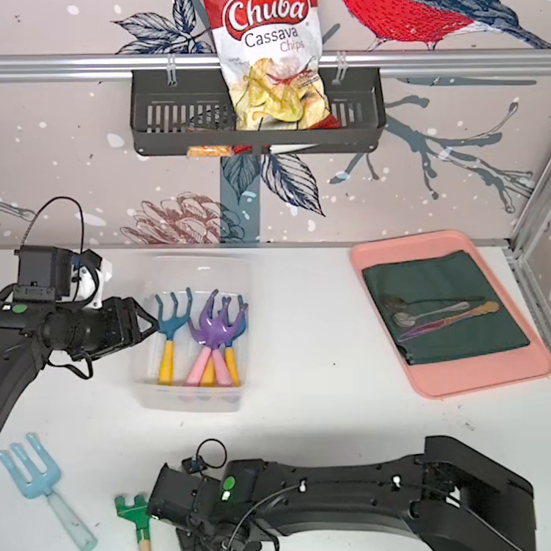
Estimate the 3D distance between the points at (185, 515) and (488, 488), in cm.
31.9
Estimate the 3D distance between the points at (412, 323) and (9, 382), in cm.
78.4
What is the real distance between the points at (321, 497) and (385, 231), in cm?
84.0
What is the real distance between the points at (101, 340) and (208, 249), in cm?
54.8
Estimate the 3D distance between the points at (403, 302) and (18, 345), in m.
0.793
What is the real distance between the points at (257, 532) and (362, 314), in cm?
62.1
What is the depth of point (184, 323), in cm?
106.3
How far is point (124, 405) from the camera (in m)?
0.984
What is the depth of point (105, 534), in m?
0.852
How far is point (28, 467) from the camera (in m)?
0.925
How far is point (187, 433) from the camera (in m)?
0.968
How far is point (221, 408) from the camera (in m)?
0.974
